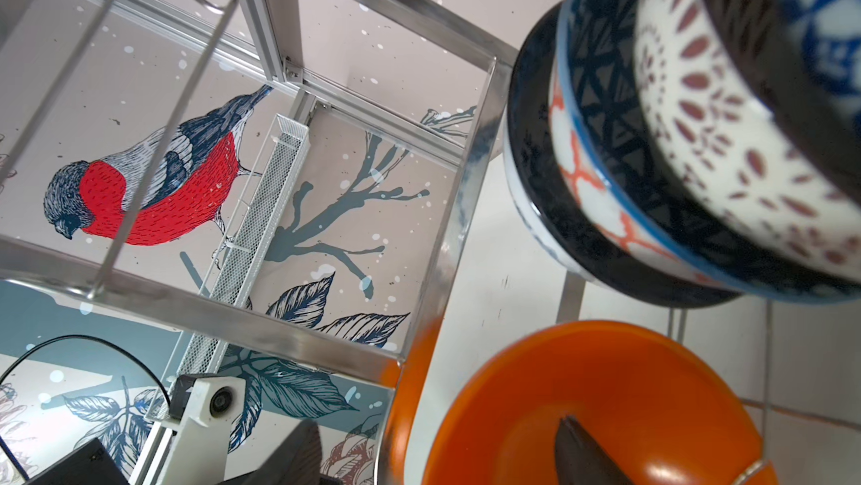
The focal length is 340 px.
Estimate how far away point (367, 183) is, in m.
0.674
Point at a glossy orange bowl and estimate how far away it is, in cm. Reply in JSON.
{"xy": [604, 372], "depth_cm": 11.3}
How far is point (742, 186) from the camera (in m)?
0.067
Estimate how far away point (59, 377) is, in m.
0.520
